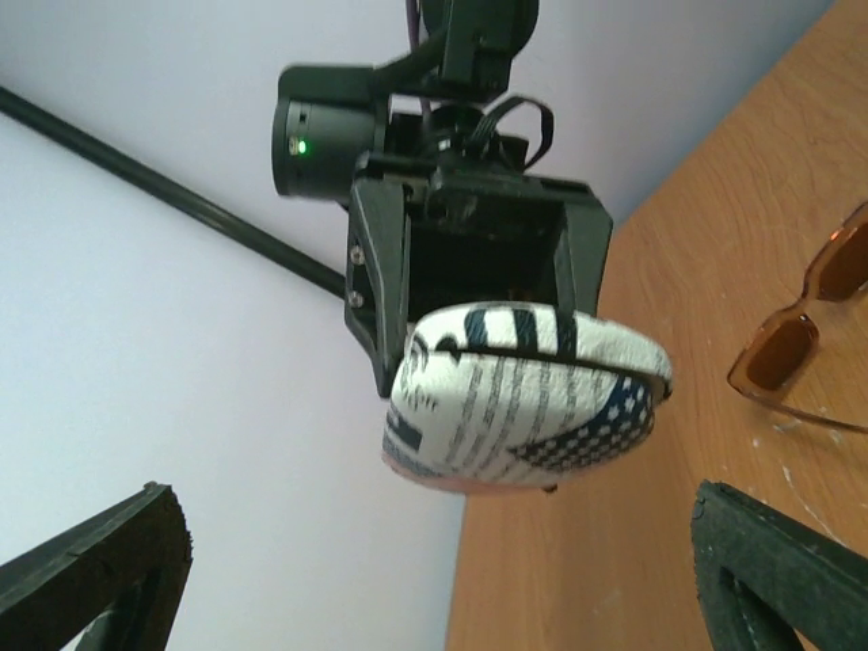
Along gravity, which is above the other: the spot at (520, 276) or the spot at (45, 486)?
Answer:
spot at (45, 486)
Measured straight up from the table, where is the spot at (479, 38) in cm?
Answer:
30.2
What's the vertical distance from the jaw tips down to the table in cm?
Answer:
27.1
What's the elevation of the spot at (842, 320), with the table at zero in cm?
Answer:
0.0
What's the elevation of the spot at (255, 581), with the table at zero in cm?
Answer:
22.9
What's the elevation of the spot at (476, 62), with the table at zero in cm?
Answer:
29.8
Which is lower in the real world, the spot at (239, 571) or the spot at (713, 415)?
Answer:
spot at (713, 415)
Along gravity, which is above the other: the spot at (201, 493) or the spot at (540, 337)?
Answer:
spot at (201, 493)
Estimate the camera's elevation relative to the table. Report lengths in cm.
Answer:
30.6
